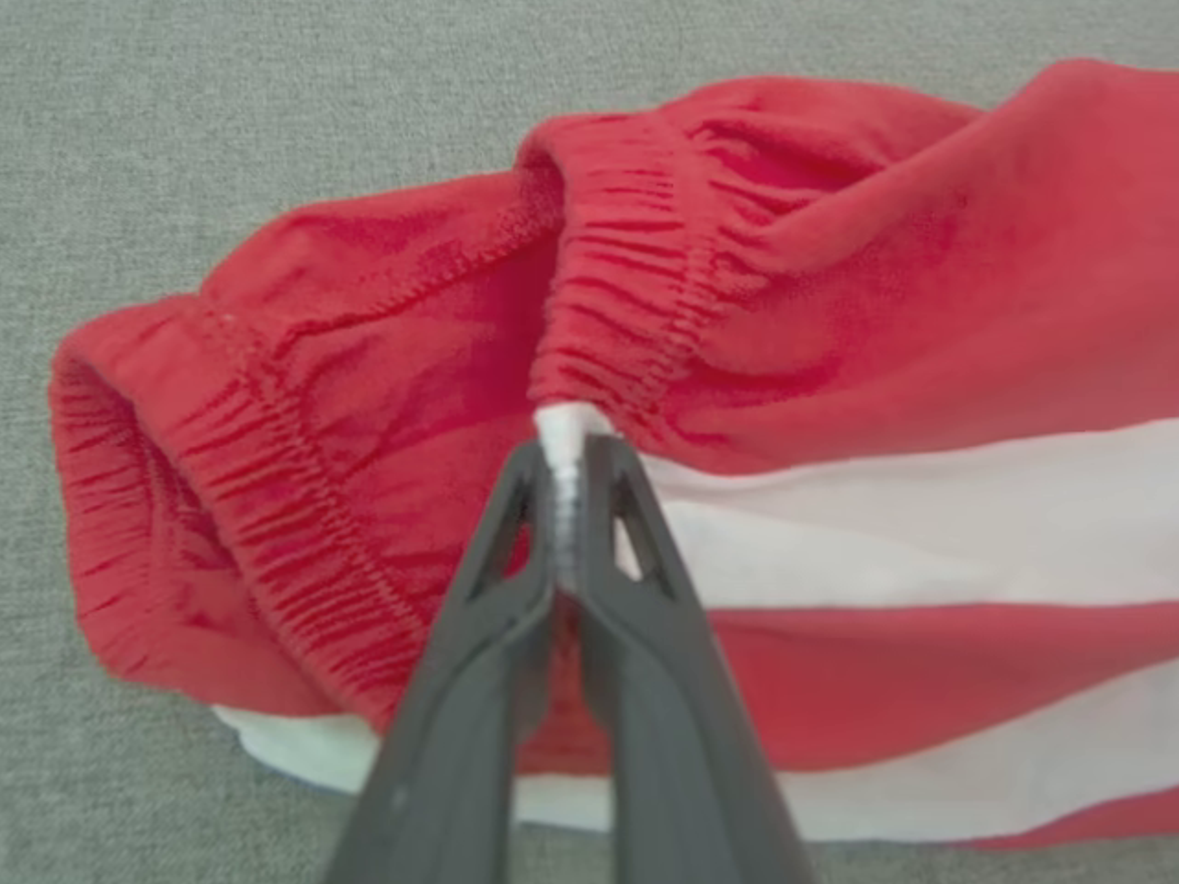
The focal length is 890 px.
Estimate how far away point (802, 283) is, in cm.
14.3
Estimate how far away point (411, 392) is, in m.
0.141
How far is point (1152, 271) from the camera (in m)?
0.165
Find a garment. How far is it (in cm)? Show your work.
Pixel: (1132, 436)
Opposite edges: (873, 85), (911, 838)
Span in the image = √((911 − 873)² + (838 − 85)²) = 754 px
Actual span ≈ 13.4 cm
Depth = focal length × actual span ÷ span in the image = 890 × 13.4 ÷ 754 = 15.8 cm
